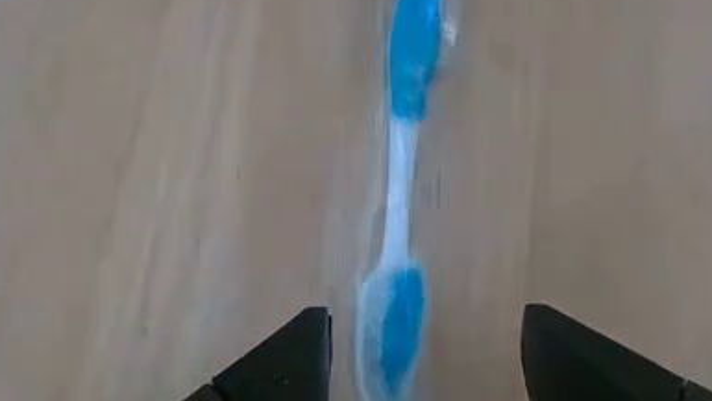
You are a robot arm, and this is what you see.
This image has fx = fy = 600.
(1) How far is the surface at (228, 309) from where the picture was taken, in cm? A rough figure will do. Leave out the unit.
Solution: 13
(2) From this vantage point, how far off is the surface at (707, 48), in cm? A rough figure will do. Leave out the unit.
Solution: 15
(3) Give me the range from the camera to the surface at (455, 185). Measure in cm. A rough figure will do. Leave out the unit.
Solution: 14
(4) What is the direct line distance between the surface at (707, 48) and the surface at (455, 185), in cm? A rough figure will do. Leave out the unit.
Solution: 8
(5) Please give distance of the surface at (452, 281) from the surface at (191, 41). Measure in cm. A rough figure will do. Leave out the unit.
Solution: 9
